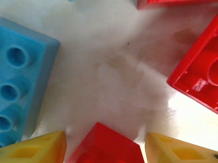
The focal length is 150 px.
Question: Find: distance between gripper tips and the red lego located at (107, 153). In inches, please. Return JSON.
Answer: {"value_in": 0.9}

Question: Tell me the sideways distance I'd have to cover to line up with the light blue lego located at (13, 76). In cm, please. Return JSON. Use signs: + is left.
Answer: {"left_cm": 4.0}

